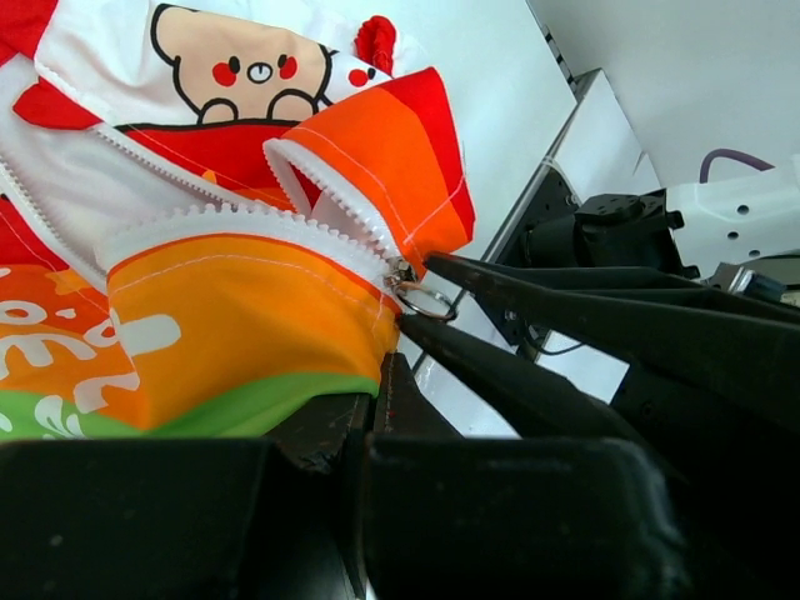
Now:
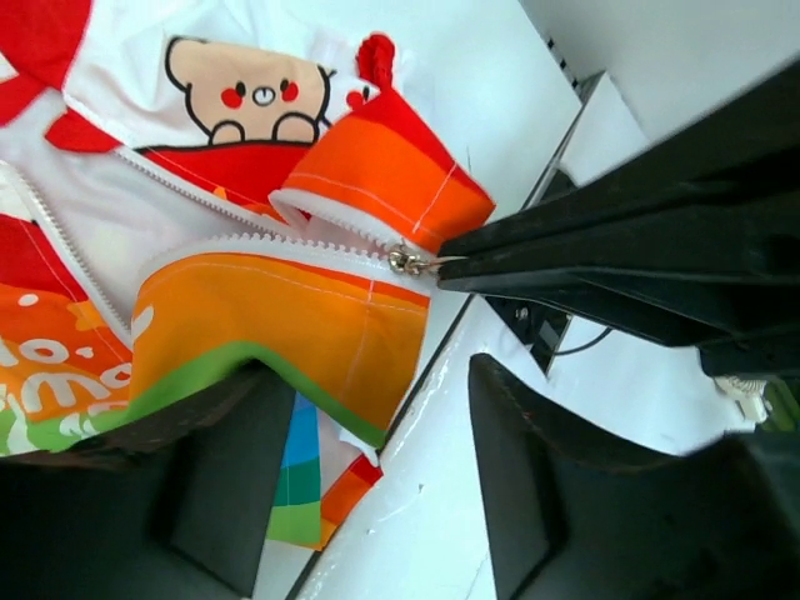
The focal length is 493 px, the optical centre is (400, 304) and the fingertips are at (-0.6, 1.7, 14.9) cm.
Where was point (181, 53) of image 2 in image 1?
[169, 22]
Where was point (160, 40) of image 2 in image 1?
[146, 7]
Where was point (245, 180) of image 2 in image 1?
[237, 163]
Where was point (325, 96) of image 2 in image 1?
[326, 74]
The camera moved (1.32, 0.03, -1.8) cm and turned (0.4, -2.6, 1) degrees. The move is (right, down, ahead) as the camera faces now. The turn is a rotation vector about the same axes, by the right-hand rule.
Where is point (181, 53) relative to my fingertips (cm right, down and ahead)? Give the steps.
Same point in image 1: (169, 22)
Lens distortion: small
Without the rotation = (169, 22) rotated by (-0.4, 2.6, -1) degrees = (192, 36)
Shift in y = 36 - 53 = -17 px
Pixels from centre = 36 - 304 = -268 px
Depth = (focal length × move down - pixels from centre × move ahead) / shift = (493 × 0.03 - (-268) × (-1.8)) / (-17) = (14.79 - 482.4) / (-17) = -467.61 / (-17) = 27.5 cm
Right of the camera ≈ -12.3 cm
Down from the camera ≈ -14.2 cm
Offset = (right, down, depth) - fingertips = (-12.3, -14.2, 27.5) - (-0.6, 1.7, 14.9) = (-11.7, -15.9, 12.6) cm
If I closed now, would that point be between the fingertips? no
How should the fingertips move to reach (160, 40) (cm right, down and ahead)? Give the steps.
Same point in image 1: (146, 7)
Lens distortion: small
Without the rotation = (146, 7) rotated by (-0.4, 2.6, -1) degrees = (170, 22)
Shift in y = 22 - 40 = -18 px
Pixels from centre = 22 - 304 = -282 px
Depth = (focal length × move down - pixels from centre × move ahead) / shift = (493 × 0.03 - (-282) × (-1.8)) / (-18) = (14.79 - 507.6) / (-18) = -492.81 / (-18) = 27.4 cm
Right of the camera ≈ -13.5 cm
Down from the camera ≈ -14.9 cm
Offset = (right, down, depth) - fingertips = (-13.5, -14.9, 27.4) - (-0.6, 1.7, 14.9) = (-12.9, -16.6, 12.5) cm
If I closed now, would that point be between the fingertips? no
